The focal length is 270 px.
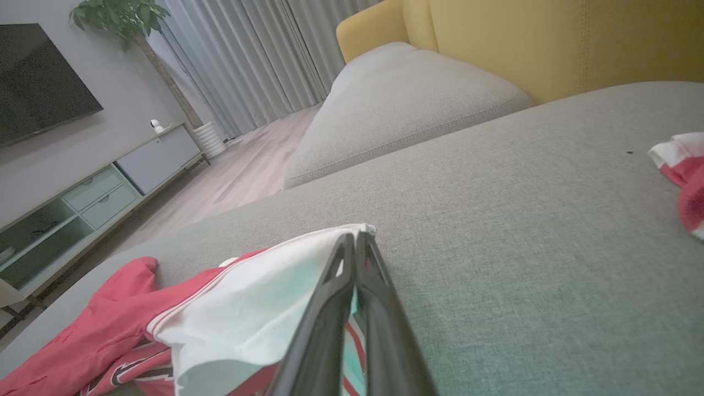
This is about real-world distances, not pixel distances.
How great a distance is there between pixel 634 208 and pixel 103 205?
250.0 centimetres

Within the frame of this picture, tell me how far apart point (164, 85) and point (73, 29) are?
0.857m

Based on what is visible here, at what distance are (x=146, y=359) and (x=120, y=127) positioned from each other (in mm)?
2993

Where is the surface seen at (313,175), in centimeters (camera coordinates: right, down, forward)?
(-8.5, -9.8, 59.6)

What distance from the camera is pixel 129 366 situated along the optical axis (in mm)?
194

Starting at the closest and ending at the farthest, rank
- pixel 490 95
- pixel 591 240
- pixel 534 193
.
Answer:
pixel 591 240 < pixel 534 193 < pixel 490 95

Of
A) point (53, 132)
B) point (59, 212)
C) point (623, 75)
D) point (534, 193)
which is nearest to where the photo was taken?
point (534, 193)

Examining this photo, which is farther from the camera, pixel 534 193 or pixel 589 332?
pixel 534 193

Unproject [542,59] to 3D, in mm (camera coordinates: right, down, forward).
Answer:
(353, -300, 491)

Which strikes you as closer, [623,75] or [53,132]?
[623,75]

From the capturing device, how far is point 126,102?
2447 millimetres

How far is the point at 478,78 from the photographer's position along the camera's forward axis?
60.0cm

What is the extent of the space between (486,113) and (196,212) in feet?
5.892

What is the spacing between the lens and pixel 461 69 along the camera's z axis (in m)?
0.715

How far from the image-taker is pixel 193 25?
302.7cm

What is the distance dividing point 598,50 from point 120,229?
2936 mm

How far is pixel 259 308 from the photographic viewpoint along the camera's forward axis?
13.6 cm

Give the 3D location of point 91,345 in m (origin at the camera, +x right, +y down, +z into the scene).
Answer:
(-0.219, 0.105, 0.218)

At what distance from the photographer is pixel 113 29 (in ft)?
7.687

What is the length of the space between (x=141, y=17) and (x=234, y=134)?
1.558m

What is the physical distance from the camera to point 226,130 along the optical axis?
3727mm

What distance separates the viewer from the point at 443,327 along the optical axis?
0.155 meters

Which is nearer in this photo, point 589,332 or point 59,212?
point 589,332
